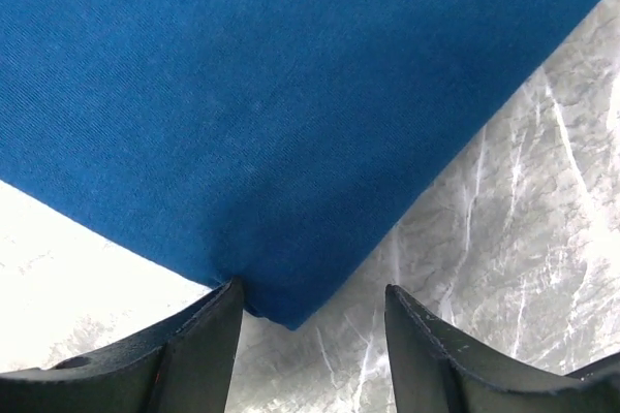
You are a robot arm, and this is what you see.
Moving straight along its axis, the tool tip reaches the level of the cloth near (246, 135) after 0.029 m.
The lateral move that lines the hand up with the cloth is 0.021 m to the left.
